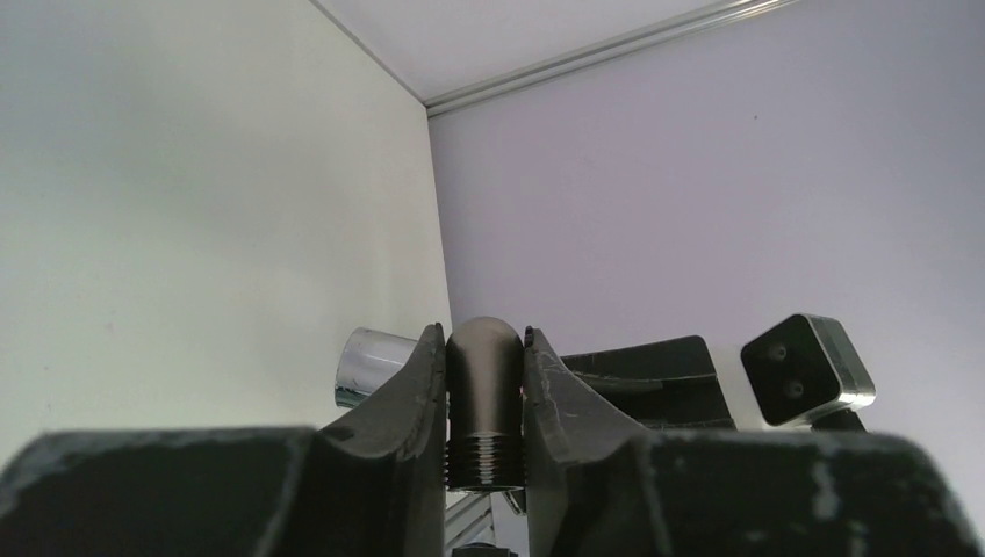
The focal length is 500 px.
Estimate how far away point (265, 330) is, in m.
0.481
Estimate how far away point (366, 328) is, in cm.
60.7
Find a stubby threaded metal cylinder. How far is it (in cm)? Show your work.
Location: (483, 451)
Opposite edges: (484, 317), (484, 491)
Span in pixels = 491 - 317 = 174 px
Physical span: about 4.4 cm
Distance = focal length * physical span / span in pixels = 500 * 4.4 / 174 = 12.6 cm
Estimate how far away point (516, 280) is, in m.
0.918
